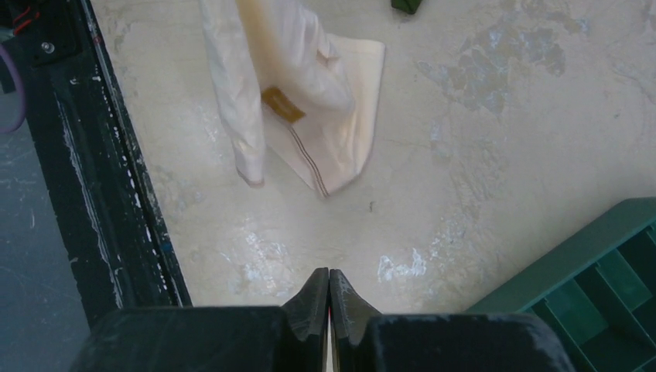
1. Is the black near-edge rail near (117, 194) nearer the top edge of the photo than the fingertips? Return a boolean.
True
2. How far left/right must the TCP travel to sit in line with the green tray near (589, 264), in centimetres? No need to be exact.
right 24
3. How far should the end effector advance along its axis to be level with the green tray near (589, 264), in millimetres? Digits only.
96
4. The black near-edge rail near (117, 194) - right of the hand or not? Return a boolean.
False
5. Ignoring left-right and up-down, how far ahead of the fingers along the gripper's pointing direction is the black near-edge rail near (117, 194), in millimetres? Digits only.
234
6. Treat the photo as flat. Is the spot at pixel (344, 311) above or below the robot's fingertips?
Below
